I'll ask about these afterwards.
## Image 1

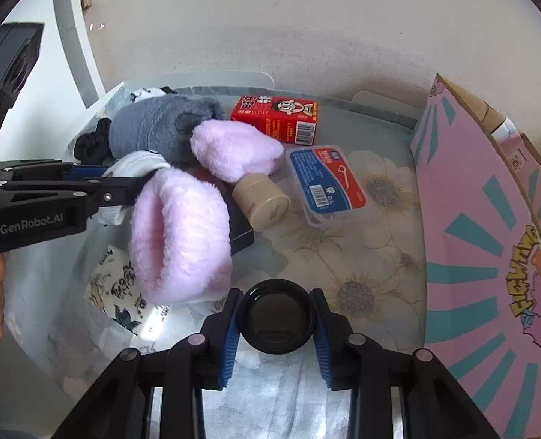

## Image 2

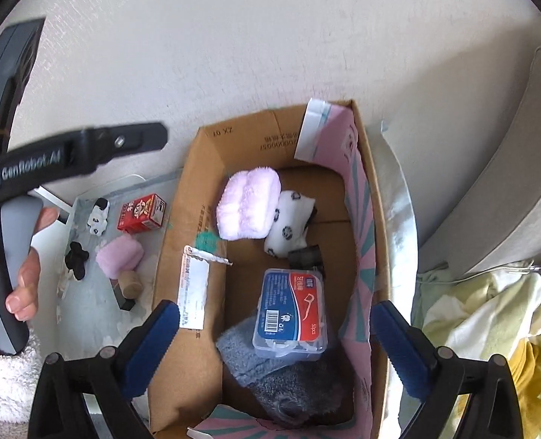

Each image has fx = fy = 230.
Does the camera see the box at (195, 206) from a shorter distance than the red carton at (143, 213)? yes
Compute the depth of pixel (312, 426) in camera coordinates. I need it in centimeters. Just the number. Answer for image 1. 9.6
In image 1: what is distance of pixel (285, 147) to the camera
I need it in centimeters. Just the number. 21.0
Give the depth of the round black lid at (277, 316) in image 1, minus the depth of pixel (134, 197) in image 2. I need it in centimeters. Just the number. -27.9
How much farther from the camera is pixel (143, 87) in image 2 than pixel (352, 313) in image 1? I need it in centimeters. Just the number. 7.2
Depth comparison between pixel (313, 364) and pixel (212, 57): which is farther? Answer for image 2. pixel (212, 57)
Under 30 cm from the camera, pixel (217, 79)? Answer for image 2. yes
